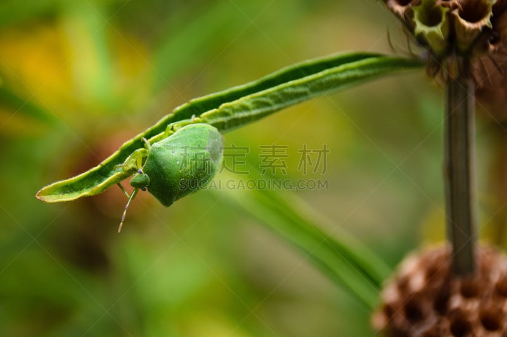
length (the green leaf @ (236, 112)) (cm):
5
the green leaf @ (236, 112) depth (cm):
11
